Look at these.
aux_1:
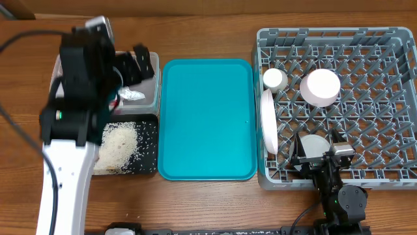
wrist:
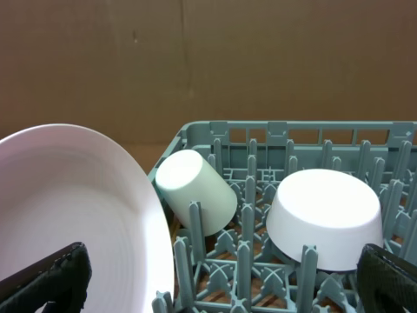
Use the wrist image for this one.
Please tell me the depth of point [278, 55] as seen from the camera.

53.7 cm

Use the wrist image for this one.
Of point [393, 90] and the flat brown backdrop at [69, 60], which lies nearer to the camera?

Point [393, 90]

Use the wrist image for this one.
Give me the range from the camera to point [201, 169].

29.5 cm

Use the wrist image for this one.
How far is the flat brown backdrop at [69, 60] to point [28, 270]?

64.1 cm

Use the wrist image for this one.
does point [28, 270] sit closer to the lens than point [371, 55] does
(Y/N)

Y

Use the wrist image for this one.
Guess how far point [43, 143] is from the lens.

17.6 cm

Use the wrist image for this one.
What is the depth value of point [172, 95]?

61.1 cm

